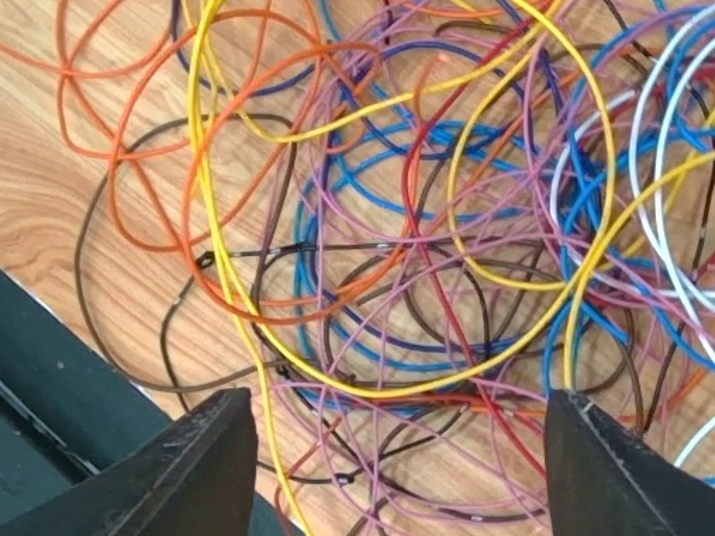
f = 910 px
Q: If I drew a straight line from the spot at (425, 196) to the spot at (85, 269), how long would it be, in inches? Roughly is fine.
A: About 5 inches
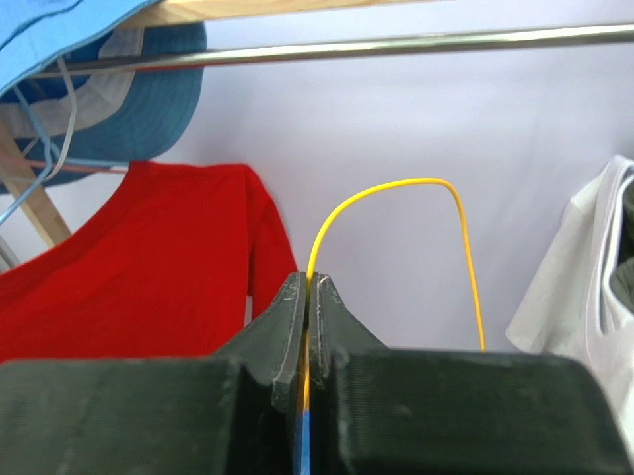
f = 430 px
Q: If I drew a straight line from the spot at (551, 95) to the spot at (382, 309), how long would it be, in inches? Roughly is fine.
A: About 13 inches
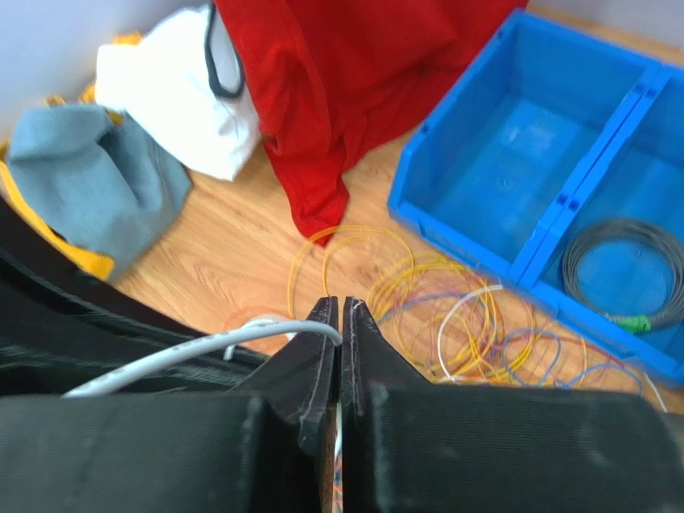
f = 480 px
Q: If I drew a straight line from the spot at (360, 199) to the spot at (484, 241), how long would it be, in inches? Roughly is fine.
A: About 6 inches
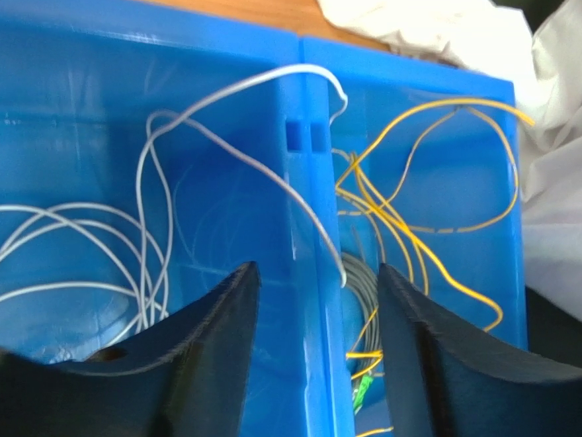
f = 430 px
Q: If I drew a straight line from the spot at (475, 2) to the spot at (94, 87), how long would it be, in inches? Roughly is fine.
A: About 11 inches
